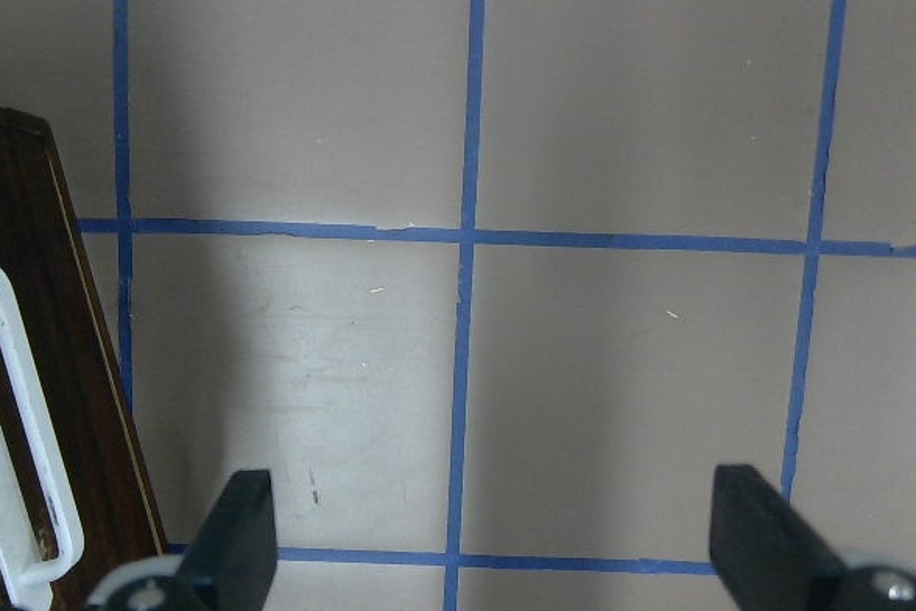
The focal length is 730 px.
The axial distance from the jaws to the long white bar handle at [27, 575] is 0.171m.
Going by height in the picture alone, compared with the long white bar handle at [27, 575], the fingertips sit higher.
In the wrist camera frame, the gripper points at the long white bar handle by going down.
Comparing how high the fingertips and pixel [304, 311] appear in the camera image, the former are lower.
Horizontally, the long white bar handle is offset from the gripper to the left.
